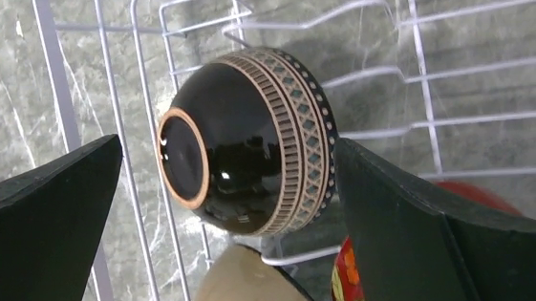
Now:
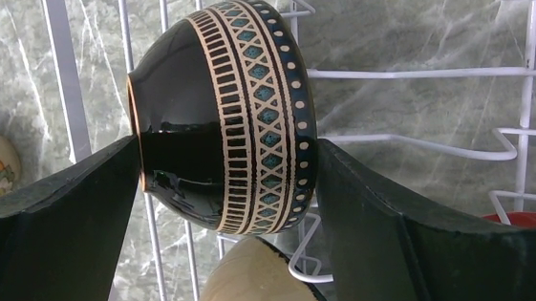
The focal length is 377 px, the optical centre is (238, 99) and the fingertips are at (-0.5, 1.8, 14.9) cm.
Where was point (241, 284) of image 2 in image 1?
[231, 281]
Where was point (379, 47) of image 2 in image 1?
[318, 75]
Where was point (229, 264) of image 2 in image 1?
[217, 270]
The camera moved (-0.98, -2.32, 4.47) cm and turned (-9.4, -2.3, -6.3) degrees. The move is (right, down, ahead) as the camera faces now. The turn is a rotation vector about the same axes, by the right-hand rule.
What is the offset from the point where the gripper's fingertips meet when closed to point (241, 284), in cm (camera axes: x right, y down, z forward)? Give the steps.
In image 1: (231, 281)
Lens distortion: small
With the camera's turn undone = (231, 281) rotated by (9.4, 2.3, 6.3) degrees = (231, 209)
Shift in y = 209 - 284 = -75 px
Pixels from centre = 209 - 99 = 110 px
Depth = (focal length × move down - pixels from centre × move ahead) / shift = (377 × (-2.32) - 110 × 4.47) / (-75) = (-874.64 - 491.7) / (-75) = -1366.34 / (-75) = 18.2 cm
Right of the camera = (x - centre x) × depth / focal length = (241 - 238) × 18.2 / 377 = 0.1 cm
Down from the camera = (y - centre y) × depth / focal length = (284 - 99) × 18.2 / 377 = 8.9 cm
From the fingertips = (right, down, depth) - fingertips = (0.1, 8.9, 18.2) - (-0.5, 1.8, 14.9) = (0.6, 7.1, 3.3) cm
If I closed now, would that point be between the fingertips? no
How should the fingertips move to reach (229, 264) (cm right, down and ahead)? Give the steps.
In image 1: (217, 270)
Lens distortion: small
With the camera's turn undone = (217, 270) rotated by (9.4, 2.3, 6.3) degrees = (219, 198)
Shift in y = 198 - 264 = -66 px
Pixels from centre = 198 - 99 = 99 px
Depth = (focal length × move down - pixels from centre × move ahead) / shift = (377 × (-2.32) - 99 × 4.47) / (-66) = (-874.64 - 442.53) / (-66) = -1317.17 / (-66) = 20.0 cm
Right of the camera = (x - centre x) × depth / focal length = (229 - 238) × 20.0 / 377 = -0.5 cm
Down from the camera = (y - centre y) × depth / focal length = (264 - 99) × 20.0 / 377 = 8.8 cm
From the fingertips = (right, down, depth) - fingertips = (-0.5, 8.8, 20.0) - (-0.5, 1.8, 14.9) = (0.0, 7.0, 5.1) cm
If I closed now, would that point be between the fingertips? no
